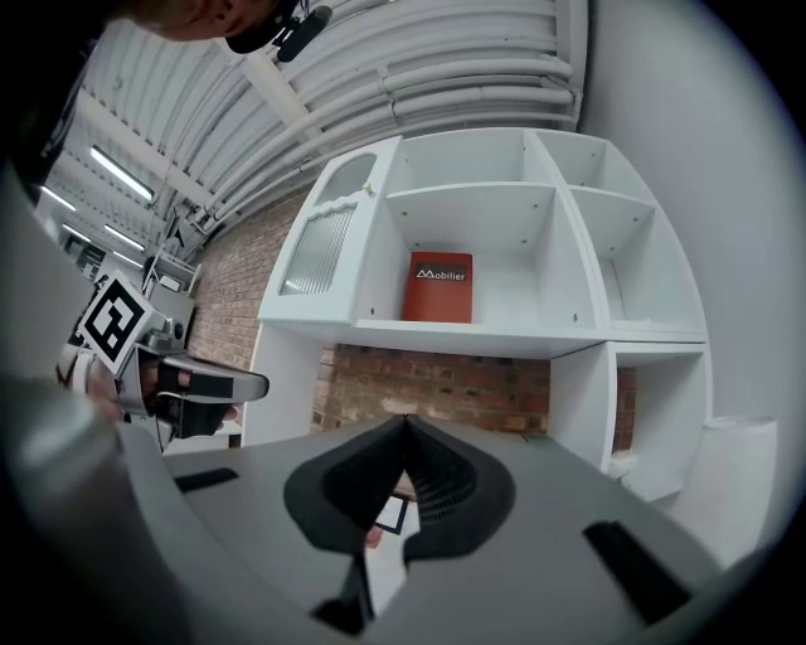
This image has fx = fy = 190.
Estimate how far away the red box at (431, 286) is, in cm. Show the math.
Real size ≈ 17.0 cm
Edge pixels: (405, 286), (471, 288)
Size in pixels = √((471 - 405)² + (288 - 286)²) = 66 px
Distance from the camera = focal length · real size / size in pixels = 190 · 17.0 / 66 = 48.9 cm
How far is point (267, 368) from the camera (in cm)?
43.1
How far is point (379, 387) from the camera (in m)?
0.60
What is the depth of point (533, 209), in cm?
36.4
